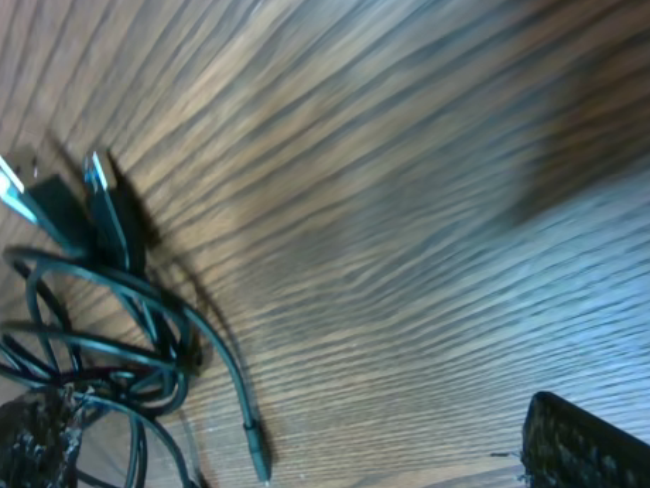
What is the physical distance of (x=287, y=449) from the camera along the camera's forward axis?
21.2 centimetres

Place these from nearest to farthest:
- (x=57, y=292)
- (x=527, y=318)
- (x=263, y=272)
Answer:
1. (x=527, y=318)
2. (x=263, y=272)
3. (x=57, y=292)

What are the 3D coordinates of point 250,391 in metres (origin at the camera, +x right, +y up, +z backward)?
(-0.032, -0.064, -0.197)

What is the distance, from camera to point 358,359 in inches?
6.43

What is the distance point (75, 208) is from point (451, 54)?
134 millimetres

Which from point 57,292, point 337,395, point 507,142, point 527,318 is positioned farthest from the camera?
point 57,292

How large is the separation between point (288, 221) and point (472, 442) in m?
0.10

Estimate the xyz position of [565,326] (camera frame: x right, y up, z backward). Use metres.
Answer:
(0.066, -0.023, -0.129)

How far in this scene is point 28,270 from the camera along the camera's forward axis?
204 mm

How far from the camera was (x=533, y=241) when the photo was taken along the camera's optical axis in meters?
0.12

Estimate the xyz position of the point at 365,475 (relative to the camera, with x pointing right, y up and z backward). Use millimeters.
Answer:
(17, -102, -201)

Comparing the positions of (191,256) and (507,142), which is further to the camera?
(191,256)

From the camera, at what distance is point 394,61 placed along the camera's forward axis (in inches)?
4.21

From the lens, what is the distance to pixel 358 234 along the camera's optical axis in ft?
0.45

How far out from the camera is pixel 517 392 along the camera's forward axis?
5.77 inches

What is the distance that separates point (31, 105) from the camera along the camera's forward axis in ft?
0.50

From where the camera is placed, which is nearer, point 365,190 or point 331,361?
point 365,190

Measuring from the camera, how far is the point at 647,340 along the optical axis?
12.3 cm

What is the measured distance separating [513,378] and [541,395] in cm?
5.4

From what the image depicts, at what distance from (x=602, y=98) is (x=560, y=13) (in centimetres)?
2.0

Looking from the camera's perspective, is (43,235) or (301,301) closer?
(301,301)

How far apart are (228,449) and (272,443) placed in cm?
3.2

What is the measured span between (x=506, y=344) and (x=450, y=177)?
0.06m
